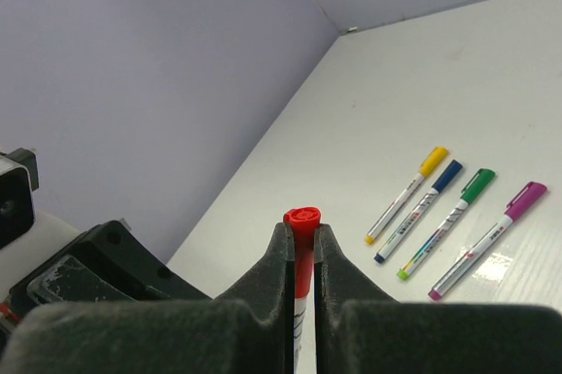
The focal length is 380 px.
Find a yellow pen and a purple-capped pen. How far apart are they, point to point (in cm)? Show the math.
Yellow pen: at (437, 154), depth ≈ 43.8 cm
Purple-capped pen: at (532, 190), depth ≈ 33.6 cm
Gap across the image ≈ 6.6 cm
Depth gap = 43.8 - 33.6 = 10.2 cm
Total distance = sqrt(gap across the image^2 + depth gap^2) = sqrt(6.6^2 + 10.2^2) = 12.1 cm
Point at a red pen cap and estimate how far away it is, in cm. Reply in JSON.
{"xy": [303, 220], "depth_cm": 14.1}
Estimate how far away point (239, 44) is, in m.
0.779
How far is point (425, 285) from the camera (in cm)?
36.0
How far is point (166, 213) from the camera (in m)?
0.758
